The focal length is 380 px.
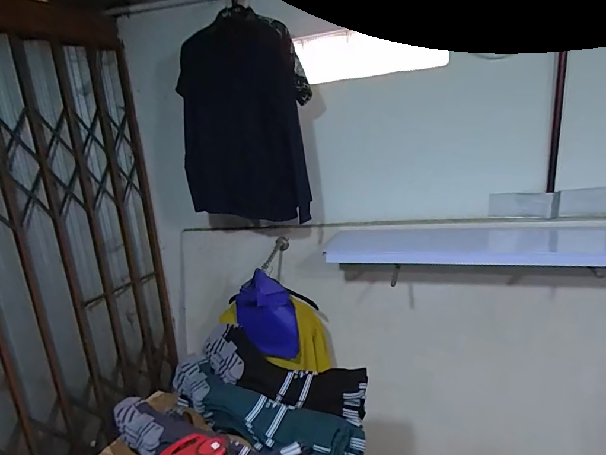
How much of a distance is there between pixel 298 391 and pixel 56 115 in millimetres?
1530

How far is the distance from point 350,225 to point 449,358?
68.6 centimetres

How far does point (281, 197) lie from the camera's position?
5.535 feet

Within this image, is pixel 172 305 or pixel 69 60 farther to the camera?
pixel 172 305

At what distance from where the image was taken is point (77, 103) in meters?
1.72

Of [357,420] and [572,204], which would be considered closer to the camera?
[357,420]

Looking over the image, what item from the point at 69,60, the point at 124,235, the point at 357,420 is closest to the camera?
the point at 357,420

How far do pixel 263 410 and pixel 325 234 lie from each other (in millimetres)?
872

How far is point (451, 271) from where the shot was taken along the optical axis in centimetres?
151.8

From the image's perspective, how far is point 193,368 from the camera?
3.652ft

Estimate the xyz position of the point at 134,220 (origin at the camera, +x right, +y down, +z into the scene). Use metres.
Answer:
(-0.873, -0.037, 1.968)

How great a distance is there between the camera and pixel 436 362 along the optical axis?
5.168ft

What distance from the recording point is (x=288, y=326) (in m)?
1.48

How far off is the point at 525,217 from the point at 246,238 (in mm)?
1175

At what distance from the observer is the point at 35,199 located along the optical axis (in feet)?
5.26

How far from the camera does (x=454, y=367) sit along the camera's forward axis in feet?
5.10

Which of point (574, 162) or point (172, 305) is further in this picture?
point (172, 305)

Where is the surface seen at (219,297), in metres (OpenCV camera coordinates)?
(-0.412, 0.347, 1.875)

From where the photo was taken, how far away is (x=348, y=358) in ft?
5.33

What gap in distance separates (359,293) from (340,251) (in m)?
0.21

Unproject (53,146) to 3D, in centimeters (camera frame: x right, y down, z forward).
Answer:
(-108.4, -35.3, 164.6)

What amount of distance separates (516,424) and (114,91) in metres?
2.27

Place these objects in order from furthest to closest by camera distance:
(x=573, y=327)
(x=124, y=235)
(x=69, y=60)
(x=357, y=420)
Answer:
1. (x=124, y=235)
2. (x=69, y=60)
3. (x=573, y=327)
4. (x=357, y=420)
